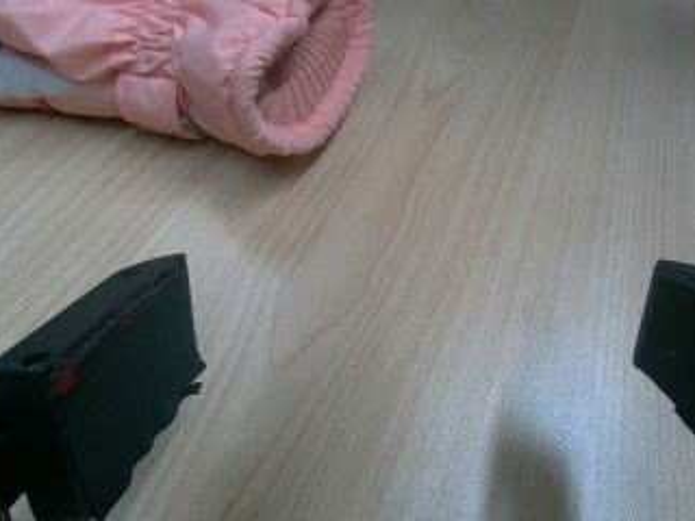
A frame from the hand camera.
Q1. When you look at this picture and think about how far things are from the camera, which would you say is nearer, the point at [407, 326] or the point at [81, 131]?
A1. The point at [407, 326]

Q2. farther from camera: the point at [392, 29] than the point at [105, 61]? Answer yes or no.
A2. Yes

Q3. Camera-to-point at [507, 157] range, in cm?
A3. Roughly 17.2 centimeters

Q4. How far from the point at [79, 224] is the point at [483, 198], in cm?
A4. Roughly 12.9 centimeters

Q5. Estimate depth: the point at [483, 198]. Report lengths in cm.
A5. Roughly 15.9 centimeters

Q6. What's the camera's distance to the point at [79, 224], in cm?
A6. Roughly 14.8 centimeters

